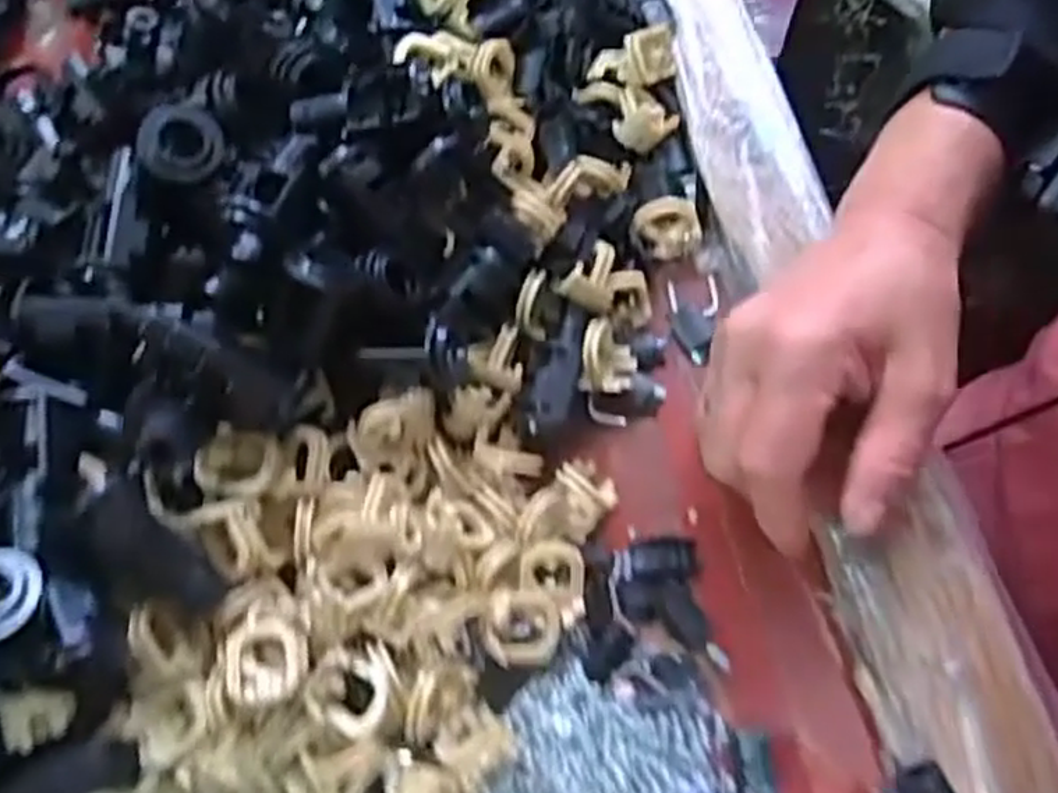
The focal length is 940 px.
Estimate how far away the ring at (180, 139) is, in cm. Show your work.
Opposite edges: (135, 145), (225, 145)
Actual span ≈ 3.1 cm
Span in the image = 225 - 135 = 90 px
Distance from the camera = focal length × actual span / span in the image = 940 × 3.1 / 90 = 32.4 cm
